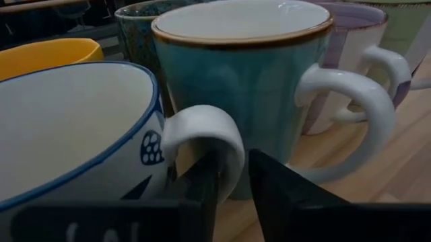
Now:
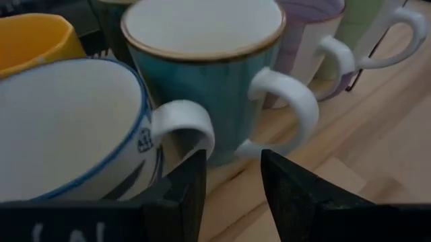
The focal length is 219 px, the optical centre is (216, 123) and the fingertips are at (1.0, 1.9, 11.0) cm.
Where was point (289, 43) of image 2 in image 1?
[331, 52]
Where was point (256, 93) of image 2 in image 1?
[304, 96]
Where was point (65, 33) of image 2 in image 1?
[92, 52]
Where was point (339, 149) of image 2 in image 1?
[392, 184]
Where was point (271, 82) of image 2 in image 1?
[324, 78]
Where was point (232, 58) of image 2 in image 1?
[280, 42]
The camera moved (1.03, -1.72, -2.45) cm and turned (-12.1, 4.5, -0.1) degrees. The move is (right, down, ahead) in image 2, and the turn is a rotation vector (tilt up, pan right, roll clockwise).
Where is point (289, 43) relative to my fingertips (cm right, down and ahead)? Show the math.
In image 1: (331, 52)
Lens distortion: small
Without the rotation = (331, 52) rotated by (12.1, -4.5, 0.1) degrees = (320, 1)
Disparity in y = 1 − 43 = -42 px
Pixels from centre = 1 − 123 = -122 px
Depth = (focal length × move down − pixels from centre × move ahead) ÷ disparity = (219 × (-1.72) − (-122) × (-2.45)) ÷ (-42) = (-376.68 − 298.9) ÷ (-42) = -675.58 ÷ (-42) = 16.1 cm
Right of the camera = (x − centre x) × depth ÷ focal length = (289 − 216) × 16.1 ÷ 219 = 5.4 cm
Down from the camera = (y − centre y) × depth ÷ focal length = (43 − 123) × 16.1 ÷ 219 = -5.9 cm
Offset = (right, down, depth) − fingertips = (5.4, -5.9, 16.1) − (1.0, 1.9, 11.0) = (4.4, -7.8, 5.1) cm
Between the fingers? no
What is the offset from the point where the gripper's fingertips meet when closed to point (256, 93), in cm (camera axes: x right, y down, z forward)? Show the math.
In image 1: (304, 96)
Lens distortion: small
Without the rotation = (304, 96) rotated by (12.1, -4.5, 0.1) degrees = (288, 49)
Disparity in y = 49 − 93 = -44 px
Pixels from centre = 49 − 123 = -74 px
Depth = (focal length × move down − pixels from centre × move ahead) ÷ disparity = (219 × (-1.72) − (-74) × (-2.45)) ÷ (-44) = (-376.68 − 181.3) ÷ (-44) = -557.98 ÷ (-44) = 12.7 cm
Right of the camera = (x − centre x) × depth ÷ focal length = (256 − 216) × 12.7 ÷ 219 = 2.3 cm
Down from the camera = (y − centre y) × depth ÷ focal length = (93 − 123) × 12.7 ÷ 219 = -1.7 cm
Offset = (right, down, depth) − fingertips = (2.3, -1.7, 12.7) − (1.0, 1.9, 11.0) = (1.3, -3.6, 1.7) cm
Between the fingers? no
